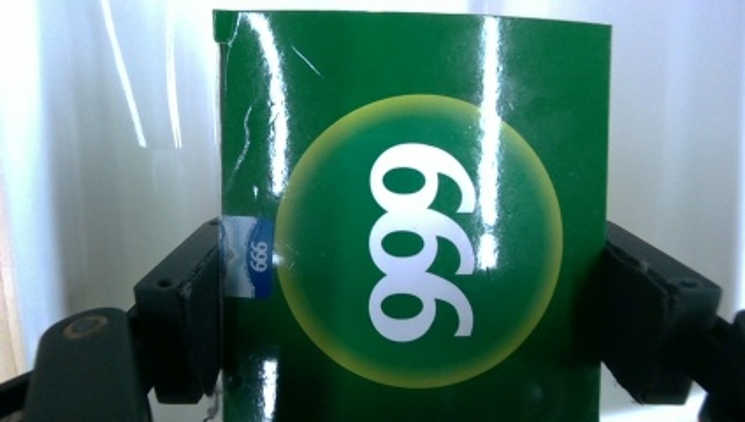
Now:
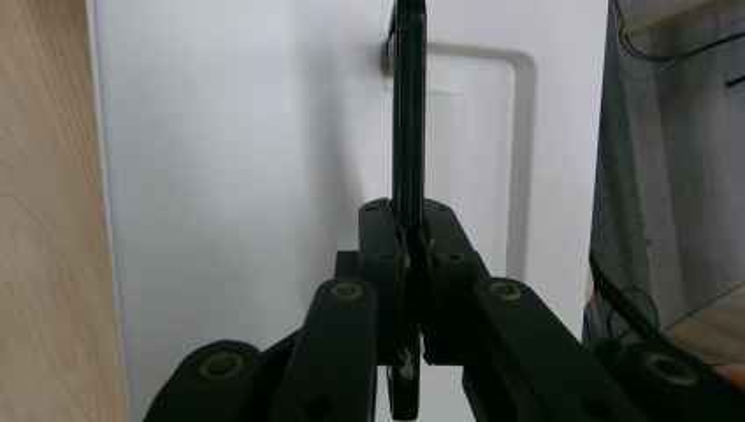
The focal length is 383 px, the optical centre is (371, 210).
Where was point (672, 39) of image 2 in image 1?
out of view
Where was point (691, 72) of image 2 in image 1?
out of view
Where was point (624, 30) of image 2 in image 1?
out of view
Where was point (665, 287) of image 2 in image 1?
out of view
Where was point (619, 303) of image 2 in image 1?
out of view
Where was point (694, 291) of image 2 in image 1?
out of view
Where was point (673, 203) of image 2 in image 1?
out of view
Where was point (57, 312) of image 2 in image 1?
out of view
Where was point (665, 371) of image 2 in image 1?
on the gripper
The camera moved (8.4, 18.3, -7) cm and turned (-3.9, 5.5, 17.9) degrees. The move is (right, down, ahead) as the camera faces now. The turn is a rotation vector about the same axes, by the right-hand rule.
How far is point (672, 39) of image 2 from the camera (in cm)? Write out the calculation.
Match in image 1: out of view, so can't triangulate
Depth ~ 131.9 cm
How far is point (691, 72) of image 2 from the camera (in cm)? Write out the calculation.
Match in image 1: out of view, so can't triangulate
Depth ~ 136.0 cm
